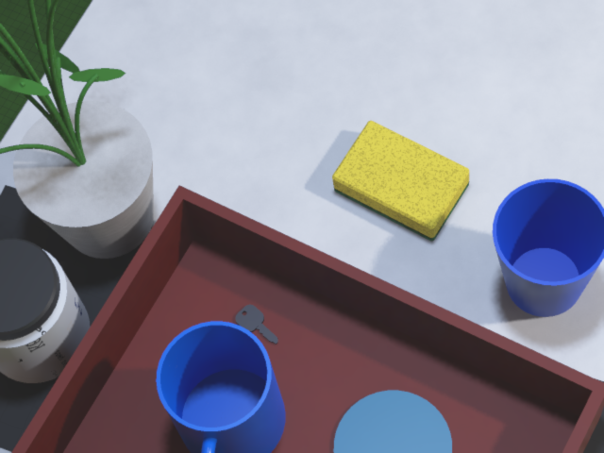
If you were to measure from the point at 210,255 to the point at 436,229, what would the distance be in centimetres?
19.3

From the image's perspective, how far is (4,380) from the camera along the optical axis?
128.0 cm

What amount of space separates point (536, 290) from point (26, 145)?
0.41 metres

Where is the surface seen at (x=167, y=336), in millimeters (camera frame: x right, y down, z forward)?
(-112, 92, 1280)

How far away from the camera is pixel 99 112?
1.26 m

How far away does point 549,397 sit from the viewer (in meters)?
1.22

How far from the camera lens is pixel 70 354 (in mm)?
1255

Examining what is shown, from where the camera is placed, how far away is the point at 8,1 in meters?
2.57

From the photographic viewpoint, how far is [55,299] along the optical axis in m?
1.19

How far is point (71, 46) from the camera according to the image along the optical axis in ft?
4.63

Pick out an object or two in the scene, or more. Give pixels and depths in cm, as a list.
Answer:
- key (255, 322): 127.5 cm

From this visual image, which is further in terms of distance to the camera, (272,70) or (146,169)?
(272,70)

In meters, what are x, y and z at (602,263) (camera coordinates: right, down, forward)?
(0.250, 0.031, 1.277)

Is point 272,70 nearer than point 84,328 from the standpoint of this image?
No

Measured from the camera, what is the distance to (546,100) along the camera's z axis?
1345mm

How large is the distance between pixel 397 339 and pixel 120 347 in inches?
8.99

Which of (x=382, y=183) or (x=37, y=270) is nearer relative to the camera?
(x=37, y=270)
